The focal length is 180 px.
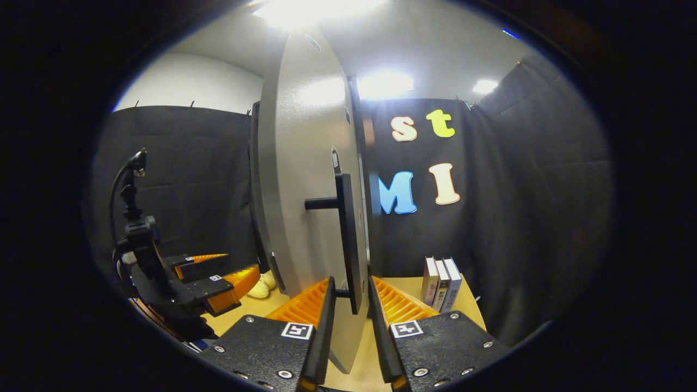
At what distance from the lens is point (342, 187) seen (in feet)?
0.352

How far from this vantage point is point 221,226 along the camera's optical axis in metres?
0.739

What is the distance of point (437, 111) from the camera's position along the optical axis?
1.028 metres

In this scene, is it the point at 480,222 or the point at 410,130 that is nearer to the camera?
the point at 480,222

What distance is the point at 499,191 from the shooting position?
0.690 meters

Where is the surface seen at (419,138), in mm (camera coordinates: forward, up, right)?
(1023, 468, 465)

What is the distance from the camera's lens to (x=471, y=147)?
0.907 meters

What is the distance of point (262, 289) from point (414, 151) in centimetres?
117.2

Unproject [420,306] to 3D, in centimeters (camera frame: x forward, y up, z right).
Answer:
(7.1, -6.5, 3.8)

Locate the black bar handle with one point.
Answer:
(346, 228)

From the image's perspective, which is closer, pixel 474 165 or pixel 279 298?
pixel 279 298

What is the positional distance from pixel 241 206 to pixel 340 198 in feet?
3.183

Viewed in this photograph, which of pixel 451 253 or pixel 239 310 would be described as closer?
pixel 239 310

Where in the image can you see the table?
[414,286]

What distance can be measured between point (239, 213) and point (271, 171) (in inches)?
37.40

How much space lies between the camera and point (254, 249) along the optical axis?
0.867 m

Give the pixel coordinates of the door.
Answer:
(305, 207)

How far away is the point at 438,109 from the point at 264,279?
1624 millimetres

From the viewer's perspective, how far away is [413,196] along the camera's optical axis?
0.951 metres

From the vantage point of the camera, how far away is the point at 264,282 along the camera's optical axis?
600 mm
